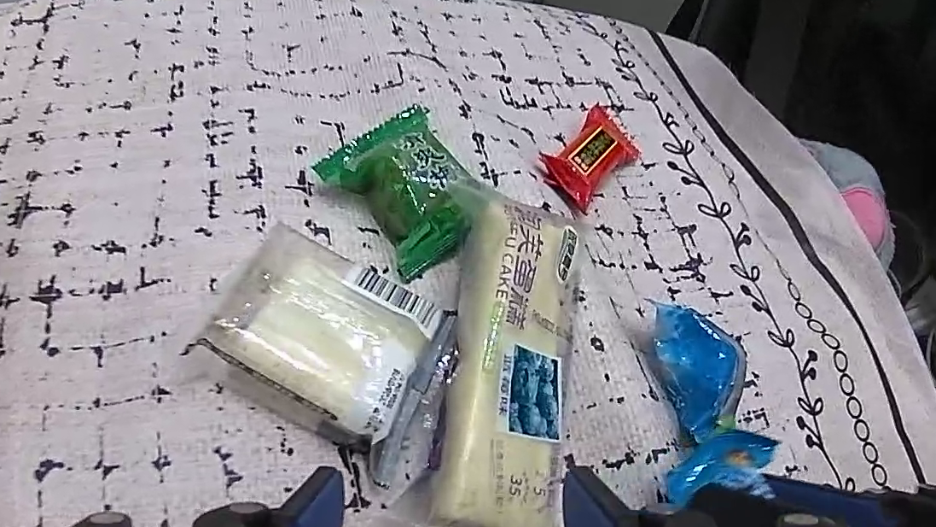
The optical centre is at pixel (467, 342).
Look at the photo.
> If the camera's axes are x right, y up, z forward, what are the coordinates of the red bar relative to the camera, in millimeters?
[62, 81, 286]
> What is the 3D position of the white wrapped cake relative to the camera, given as x, y, z in millimeters with axes x right, y up, z forward?
[-41, -1, 190]
